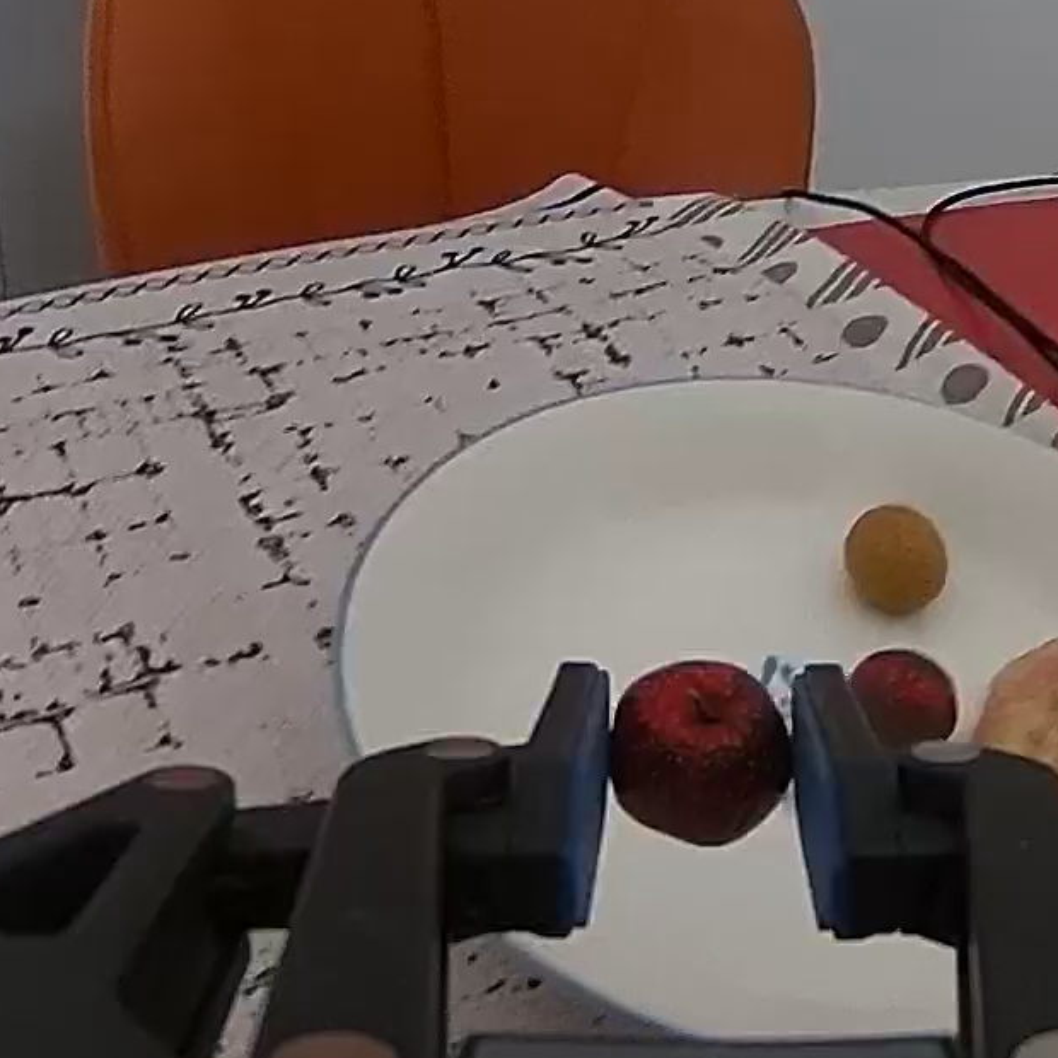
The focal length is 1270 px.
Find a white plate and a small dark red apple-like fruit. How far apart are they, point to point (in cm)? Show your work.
White plate: pixel (639, 529), depth ≈ 31.3 cm
Small dark red apple-like fruit: pixel (697, 744), depth ≈ 13.2 cm
Difference in the image plane ≈ 1.7 cm
Depth difference = 31.3 − 13.2 = 18.1 cm
Total distance = √(difference in the image plane² + depth difference²) = √(1.7² + 18.1²) = 18.2 cm
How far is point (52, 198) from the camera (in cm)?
148.6
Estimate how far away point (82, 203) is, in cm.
151.4
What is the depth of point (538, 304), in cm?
44.1
